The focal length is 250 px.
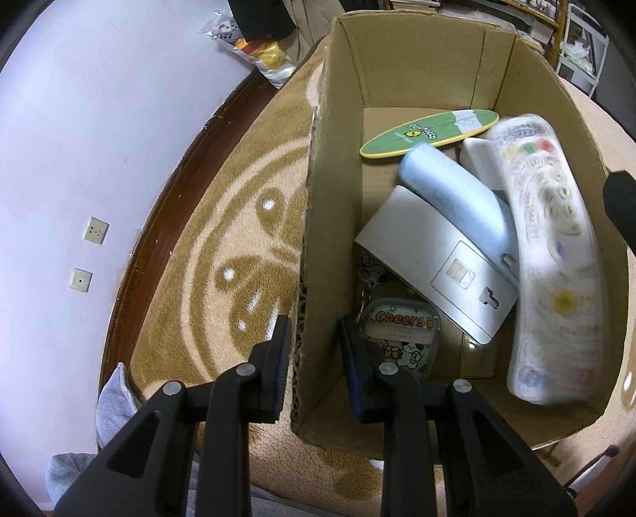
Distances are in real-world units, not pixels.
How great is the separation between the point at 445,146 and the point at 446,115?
0.033 meters

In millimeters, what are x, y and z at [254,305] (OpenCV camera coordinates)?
(-54, 40, 209)

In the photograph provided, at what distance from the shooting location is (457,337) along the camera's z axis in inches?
5.57

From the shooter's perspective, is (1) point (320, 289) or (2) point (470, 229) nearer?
(1) point (320, 289)

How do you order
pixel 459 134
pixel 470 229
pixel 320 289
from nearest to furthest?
pixel 320 289 → pixel 470 229 → pixel 459 134

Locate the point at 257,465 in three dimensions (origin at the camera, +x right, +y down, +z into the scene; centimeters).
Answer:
(-5.1, 18.3, 15.7)

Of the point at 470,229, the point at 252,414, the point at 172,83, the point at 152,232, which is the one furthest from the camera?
the point at 152,232

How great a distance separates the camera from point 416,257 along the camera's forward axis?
0.137 metres

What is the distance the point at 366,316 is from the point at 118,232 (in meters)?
1.000

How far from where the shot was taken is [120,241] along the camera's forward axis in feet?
2.455

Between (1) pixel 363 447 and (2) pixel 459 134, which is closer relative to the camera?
(1) pixel 363 447

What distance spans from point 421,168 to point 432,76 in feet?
0.348

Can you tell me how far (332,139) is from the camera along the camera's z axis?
0.342 ft

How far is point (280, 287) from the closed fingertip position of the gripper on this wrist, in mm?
81

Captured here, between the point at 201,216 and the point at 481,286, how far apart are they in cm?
27.7

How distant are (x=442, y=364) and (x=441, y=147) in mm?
172

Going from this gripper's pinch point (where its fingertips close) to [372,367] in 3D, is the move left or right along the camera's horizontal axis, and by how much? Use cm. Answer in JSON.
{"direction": "right", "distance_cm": 2.1}

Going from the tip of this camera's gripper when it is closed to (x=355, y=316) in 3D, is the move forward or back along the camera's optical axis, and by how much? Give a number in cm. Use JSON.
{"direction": "forward", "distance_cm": 2.8}

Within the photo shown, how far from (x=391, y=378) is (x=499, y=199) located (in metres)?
0.116

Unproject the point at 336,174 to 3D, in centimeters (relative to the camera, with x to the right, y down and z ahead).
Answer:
(1.0, -4.0, 11.0)

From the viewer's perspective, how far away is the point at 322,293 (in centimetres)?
9.4

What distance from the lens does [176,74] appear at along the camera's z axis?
607mm

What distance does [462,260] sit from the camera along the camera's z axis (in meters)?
0.126

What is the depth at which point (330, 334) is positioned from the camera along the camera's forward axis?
0.103 meters

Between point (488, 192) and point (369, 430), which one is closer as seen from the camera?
point (369, 430)

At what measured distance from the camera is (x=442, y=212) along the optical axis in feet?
0.434

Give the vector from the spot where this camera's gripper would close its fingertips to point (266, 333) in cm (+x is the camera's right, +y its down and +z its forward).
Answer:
(-4.1, 2.8, 7.1)
